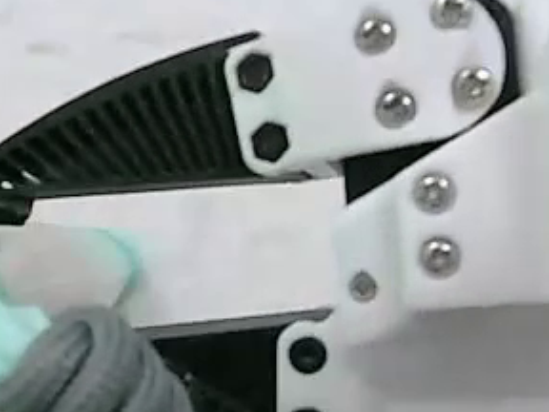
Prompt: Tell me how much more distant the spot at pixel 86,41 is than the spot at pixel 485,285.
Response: 24 centimeters.

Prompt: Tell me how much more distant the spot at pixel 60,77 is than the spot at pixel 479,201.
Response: 24 centimeters.

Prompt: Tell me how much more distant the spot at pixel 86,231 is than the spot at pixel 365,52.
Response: 21 centimeters.

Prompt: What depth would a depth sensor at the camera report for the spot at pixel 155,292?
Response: 33 centimeters.

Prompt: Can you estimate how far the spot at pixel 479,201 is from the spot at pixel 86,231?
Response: 25 centimeters.

